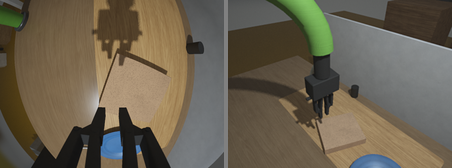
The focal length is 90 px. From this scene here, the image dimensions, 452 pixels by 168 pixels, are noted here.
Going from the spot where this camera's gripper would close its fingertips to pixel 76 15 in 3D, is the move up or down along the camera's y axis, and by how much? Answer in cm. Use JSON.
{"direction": "up", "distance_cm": 22.8}

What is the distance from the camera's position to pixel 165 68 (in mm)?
218

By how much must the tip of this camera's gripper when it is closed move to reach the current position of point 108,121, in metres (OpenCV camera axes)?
(-0.009, 0.083, 0.153)

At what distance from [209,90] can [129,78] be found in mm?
544

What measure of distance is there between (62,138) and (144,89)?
36.8 cm

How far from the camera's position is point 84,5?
0.565ft

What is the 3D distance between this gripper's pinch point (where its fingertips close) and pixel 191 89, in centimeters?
33.3

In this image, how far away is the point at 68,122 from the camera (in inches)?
10.04

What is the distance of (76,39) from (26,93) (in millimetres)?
295

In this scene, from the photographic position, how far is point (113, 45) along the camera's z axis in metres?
0.203

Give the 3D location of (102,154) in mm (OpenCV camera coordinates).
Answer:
(-38, 286, 276)

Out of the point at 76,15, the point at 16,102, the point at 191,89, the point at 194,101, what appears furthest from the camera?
the point at 16,102

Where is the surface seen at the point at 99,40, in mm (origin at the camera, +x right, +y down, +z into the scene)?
(-32, -109, 199)

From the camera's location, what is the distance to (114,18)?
0.610 ft

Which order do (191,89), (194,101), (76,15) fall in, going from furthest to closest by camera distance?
(194,101), (191,89), (76,15)

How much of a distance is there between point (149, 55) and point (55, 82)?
27.4 centimetres

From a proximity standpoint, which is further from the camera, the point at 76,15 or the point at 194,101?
the point at 194,101

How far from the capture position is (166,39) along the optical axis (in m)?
0.198

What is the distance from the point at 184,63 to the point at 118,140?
0.352m

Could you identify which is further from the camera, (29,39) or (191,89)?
(191,89)

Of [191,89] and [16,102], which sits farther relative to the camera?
[16,102]

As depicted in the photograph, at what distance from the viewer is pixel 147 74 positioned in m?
0.192

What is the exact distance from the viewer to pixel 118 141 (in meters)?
0.270

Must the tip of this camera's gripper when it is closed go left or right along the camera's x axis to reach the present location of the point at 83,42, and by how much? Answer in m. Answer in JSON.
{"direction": "left", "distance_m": 0.074}

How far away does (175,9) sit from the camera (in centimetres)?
16.8

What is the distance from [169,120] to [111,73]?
0.914ft

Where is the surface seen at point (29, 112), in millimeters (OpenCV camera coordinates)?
(-362, 127, 250)
